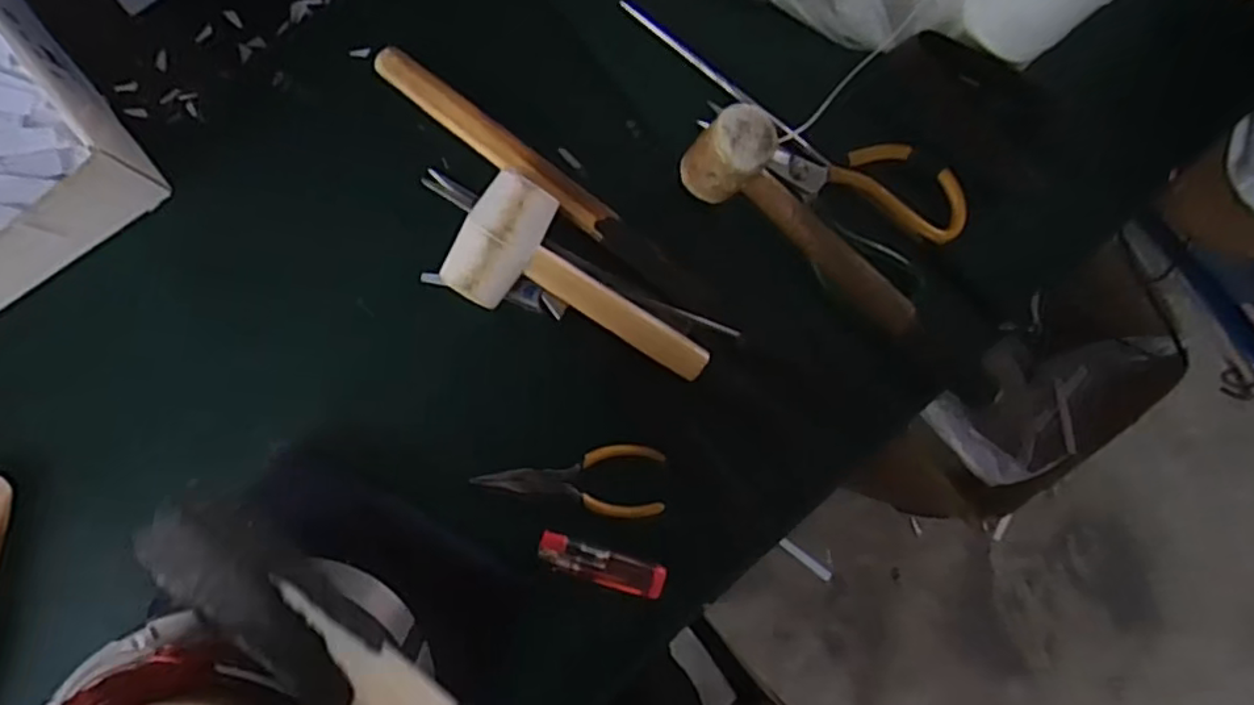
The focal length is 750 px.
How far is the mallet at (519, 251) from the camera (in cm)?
46.7
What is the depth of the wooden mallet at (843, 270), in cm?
48.1
